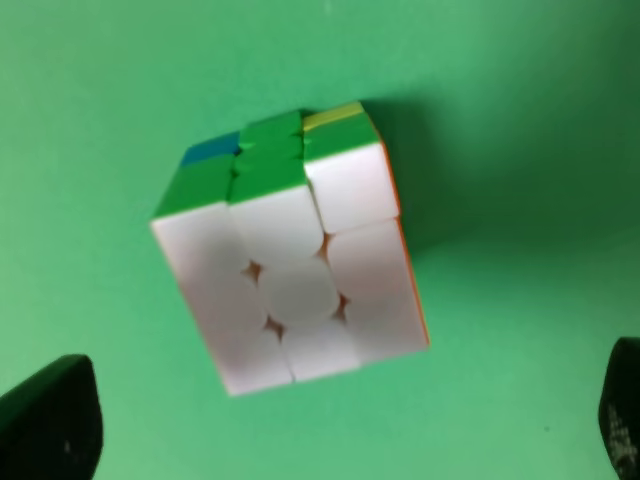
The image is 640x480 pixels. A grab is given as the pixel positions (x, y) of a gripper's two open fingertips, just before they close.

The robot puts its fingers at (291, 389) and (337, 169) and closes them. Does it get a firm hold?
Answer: No

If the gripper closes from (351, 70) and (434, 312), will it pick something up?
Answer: Yes

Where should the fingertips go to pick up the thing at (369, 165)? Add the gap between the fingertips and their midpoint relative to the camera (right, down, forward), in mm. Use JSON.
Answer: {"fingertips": [[167, 273], [426, 196]], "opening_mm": 81, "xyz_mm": [-7, 0, 180]}

